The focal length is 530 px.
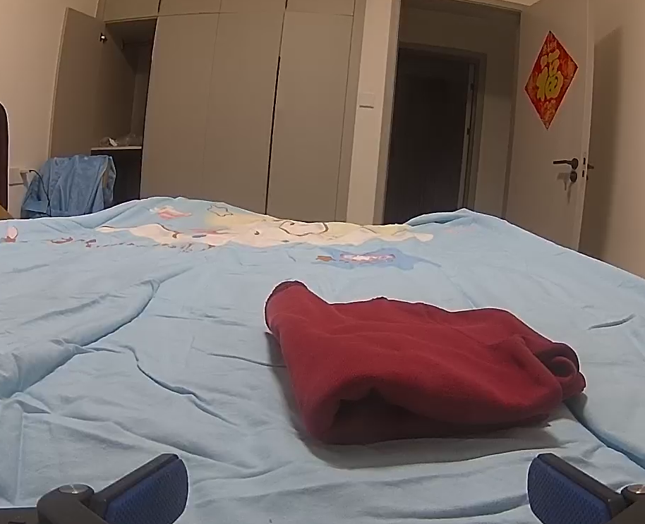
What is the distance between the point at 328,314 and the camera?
510mm

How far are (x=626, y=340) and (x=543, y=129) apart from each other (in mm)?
2434

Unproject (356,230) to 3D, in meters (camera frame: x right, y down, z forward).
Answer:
(0.108, -0.099, 1.676)

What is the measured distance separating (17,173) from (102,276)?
2.42 m

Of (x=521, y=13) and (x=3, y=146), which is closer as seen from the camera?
(x=3, y=146)

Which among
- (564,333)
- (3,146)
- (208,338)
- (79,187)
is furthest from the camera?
(79,187)

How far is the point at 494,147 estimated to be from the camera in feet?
14.23

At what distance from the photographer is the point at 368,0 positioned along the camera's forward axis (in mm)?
3113

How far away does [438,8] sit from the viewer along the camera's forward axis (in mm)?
3439

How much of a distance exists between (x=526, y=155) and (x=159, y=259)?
2.57 m

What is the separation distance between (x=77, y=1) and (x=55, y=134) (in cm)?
92.3

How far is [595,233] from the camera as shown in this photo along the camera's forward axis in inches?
108.91

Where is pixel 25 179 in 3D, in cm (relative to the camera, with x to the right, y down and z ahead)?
(-174.8, -53.3, 273.3)

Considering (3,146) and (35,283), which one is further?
(3,146)

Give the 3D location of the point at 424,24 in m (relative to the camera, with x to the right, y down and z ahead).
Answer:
(0.817, -2.044, 4.111)

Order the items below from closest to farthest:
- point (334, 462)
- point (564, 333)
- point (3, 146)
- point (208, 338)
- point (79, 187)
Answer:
point (334, 462) < point (208, 338) < point (564, 333) < point (3, 146) < point (79, 187)

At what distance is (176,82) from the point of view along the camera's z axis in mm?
3238

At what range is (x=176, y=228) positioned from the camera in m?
1.60

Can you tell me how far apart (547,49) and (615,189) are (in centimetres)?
90.2

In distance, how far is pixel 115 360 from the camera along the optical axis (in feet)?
1.43

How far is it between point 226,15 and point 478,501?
3.47m

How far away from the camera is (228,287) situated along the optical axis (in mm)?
767
